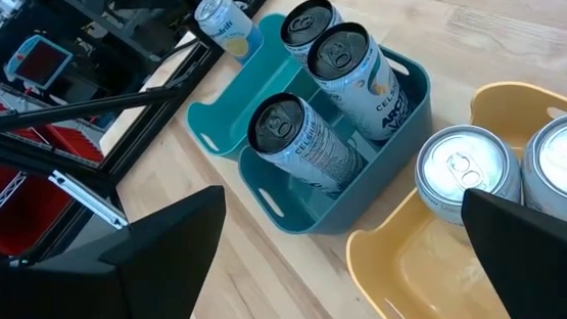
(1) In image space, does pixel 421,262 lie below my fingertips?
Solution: Yes.
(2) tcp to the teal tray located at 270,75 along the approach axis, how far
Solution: That'd be 43.5 cm.
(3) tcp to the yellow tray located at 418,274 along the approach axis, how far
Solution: That'd be 14.7 cm.
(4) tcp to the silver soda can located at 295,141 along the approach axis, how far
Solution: That'd be 13.5 cm.
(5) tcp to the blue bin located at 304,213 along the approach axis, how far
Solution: That'd be 23.9 cm.
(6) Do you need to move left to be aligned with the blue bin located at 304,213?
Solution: yes
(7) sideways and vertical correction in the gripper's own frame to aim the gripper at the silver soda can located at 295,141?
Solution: The gripper should go 2.4 cm left and 3.2 cm down.
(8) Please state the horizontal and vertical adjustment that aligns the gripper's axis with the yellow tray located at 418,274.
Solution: In the gripper's frame, pointing the fingers straight at the yellow tray located at 418,274 calls for a shift of 8.6 cm right and 16.8 cm down.
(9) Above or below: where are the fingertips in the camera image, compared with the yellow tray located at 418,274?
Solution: In the camera image, the fingertips are above the yellow tray located at 418,274.
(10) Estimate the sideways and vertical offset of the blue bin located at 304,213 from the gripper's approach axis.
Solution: To center the blue bin located at 304,213 on the tool axis, the gripper moves 2.1 cm left and 16.1 cm down.
